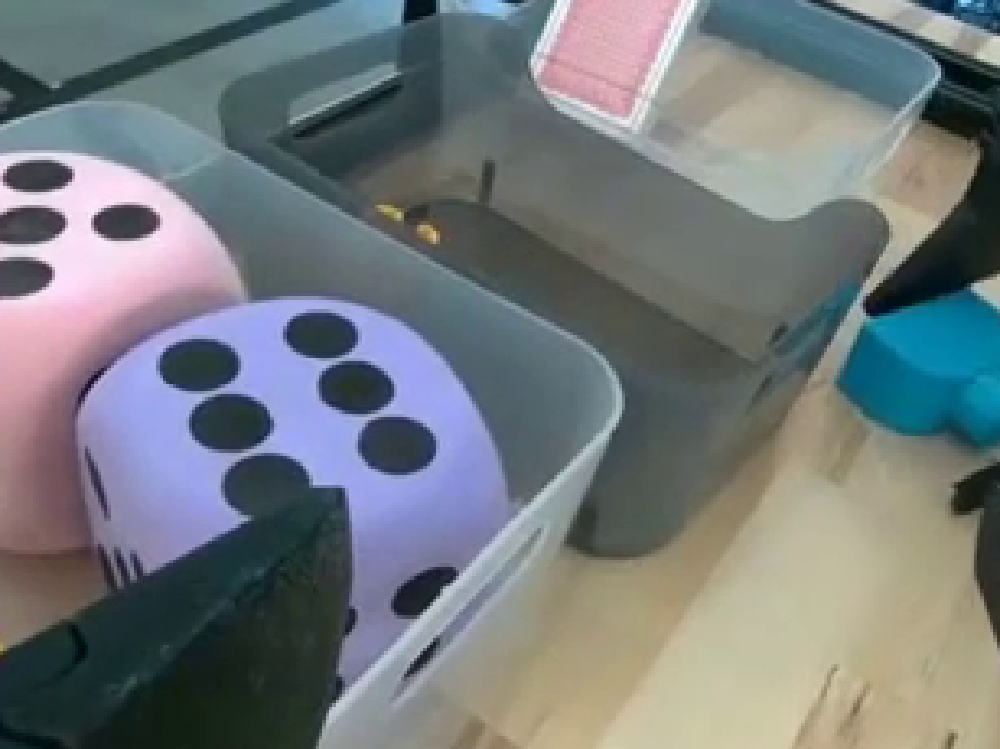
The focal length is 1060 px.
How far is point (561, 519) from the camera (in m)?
0.258
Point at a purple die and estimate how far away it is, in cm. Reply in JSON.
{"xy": [291, 457], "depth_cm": 21.6}
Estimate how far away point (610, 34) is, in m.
0.502
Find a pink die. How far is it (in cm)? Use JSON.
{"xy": [30, 346], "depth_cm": 23.6}
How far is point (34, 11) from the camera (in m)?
2.307
